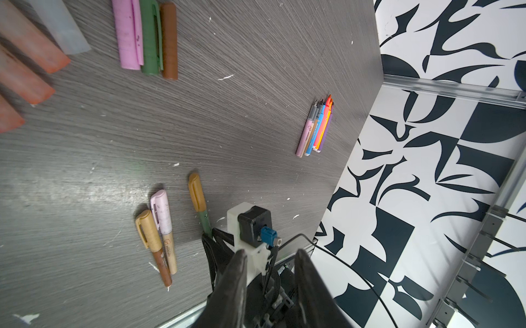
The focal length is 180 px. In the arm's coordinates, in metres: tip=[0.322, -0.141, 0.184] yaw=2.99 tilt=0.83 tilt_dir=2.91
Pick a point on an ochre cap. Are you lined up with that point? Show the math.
Ochre cap: at (145, 222)
Going straight down, the gripper lands at: (149, 150)
Offset right in the image ≈ -0.028 m
Offset up in the image ≈ -0.072 m
Image right, in the arm's axes = (cos(yaw), sin(yaw)) = (cos(2.99), sin(2.99)) = (-0.989, 0.151)
Image up, in the arm's axes = (-sin(yaw), cos(yaw)) = (-0.151, -0.989)
Move = offset right × image right + offset up × image up = -0.028 × (-0.989, 0.151) + (-0.072) × (-0.151, -0.989) = (0.039, 0.067) m
Goal = tip + move = (0.322, -0.141) + (0.039, 0.067) = (0.361, -0.074) m
Length of the move = √(0.039² + 0.067²) = 0.078 m
Lined up (within 0.02 m)? 0.078 ≥ 0.02, so no
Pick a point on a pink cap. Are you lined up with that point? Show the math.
Pink cap: at (159, 198)
Going straight down, the gripper lands at: (149, 150)
Offset right in the image ≈ -0.008 m (measured in the arm's xy plane; from this camera angle, the point appears right of the landing spot)
Offset up in the image ≈ -0.052 m
Image right, in the arm's axes = (cos(yaw), sin(yaw)) = (cos(2.99), sin(2.99)) = (-0.989, 0.151)
Image up, in the arm's axes = (-sin(yaw), cos(yaw)) = (-0.151, -0.989)
Move = offset right × image right + offset up × image up = -0.008 × (-0.989, 0.151) + (-0.052) × (-0.151, -0.989) = (0.016, 0.050) m
Goal = tip + move = (0.322, -0.141) + (0.016, 0.050) = (0.338, -0.091) m
Length of the move = √(0.016² + 0.050²) = 0.052 m
Lined up (within 0.02 m)? 0.052 ≥ 0.02, so no
